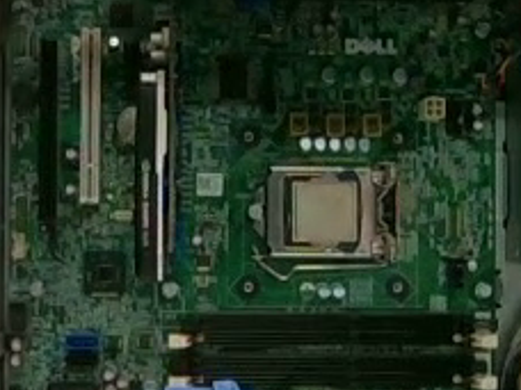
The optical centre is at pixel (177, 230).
(1) What translation vector, in centimetres, points from the camera to the CPU socket? Axes: x right, y down, z forward.
Solution: [7.3, -0.8, 44.6]
